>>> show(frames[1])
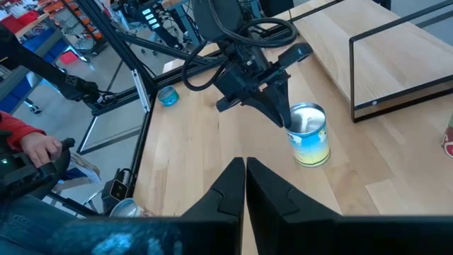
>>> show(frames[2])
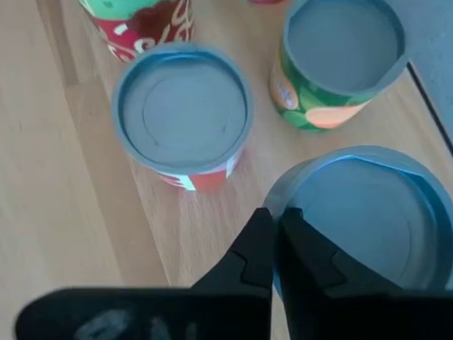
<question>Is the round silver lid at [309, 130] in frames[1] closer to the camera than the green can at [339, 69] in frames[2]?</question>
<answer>no</answer>
